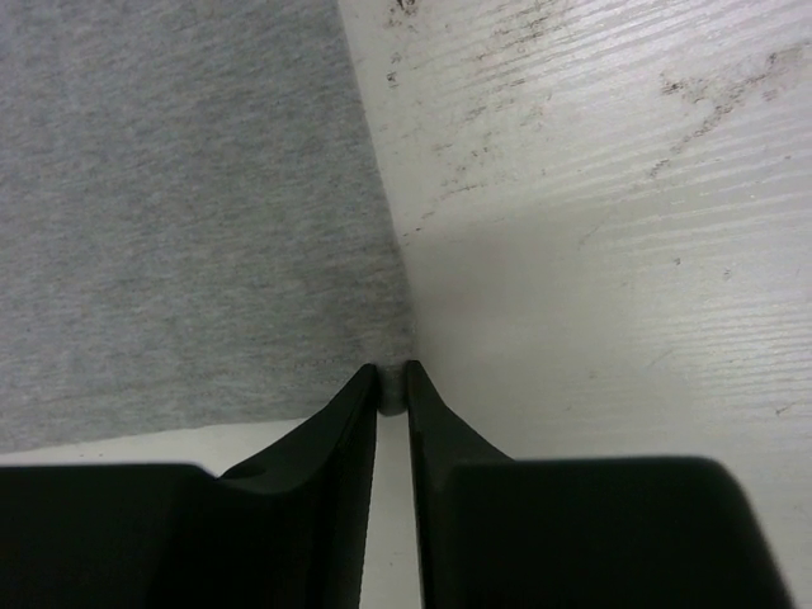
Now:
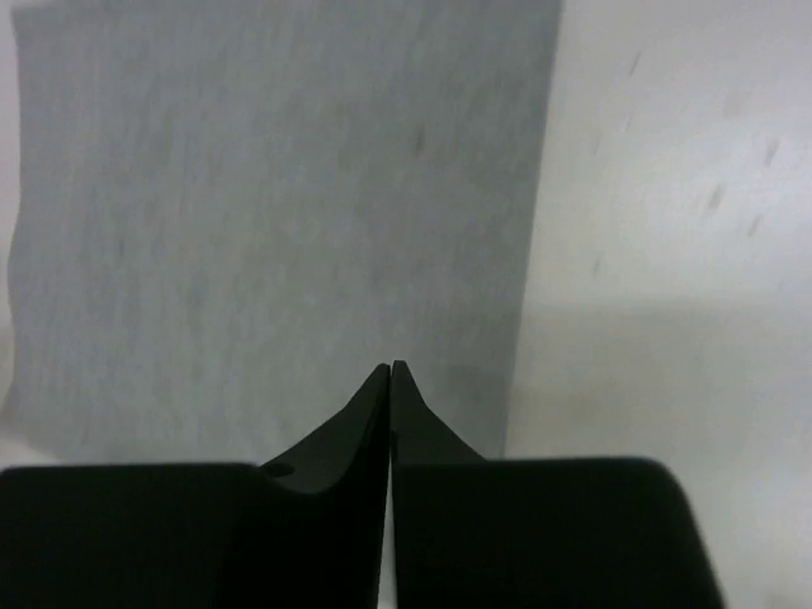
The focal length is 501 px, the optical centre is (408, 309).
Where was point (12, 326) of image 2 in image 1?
out of view
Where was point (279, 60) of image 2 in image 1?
out of view
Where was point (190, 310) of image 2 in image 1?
out of view
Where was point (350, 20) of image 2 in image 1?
out of view
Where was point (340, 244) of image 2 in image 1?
out of view
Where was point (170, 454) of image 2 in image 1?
out of view
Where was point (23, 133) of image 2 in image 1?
out of view
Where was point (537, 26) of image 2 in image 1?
out of view
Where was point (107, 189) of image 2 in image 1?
out of view
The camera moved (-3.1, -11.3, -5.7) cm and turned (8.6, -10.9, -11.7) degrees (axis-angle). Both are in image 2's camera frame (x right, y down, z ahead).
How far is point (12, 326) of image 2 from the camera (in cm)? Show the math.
In image 1: out of view, so can't triangulate
Estimated depth ≈ 37.7 cm
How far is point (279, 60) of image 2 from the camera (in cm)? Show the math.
In image 1: out of view, so can't triangulate
Estimated depth ≈ 24.3 cm
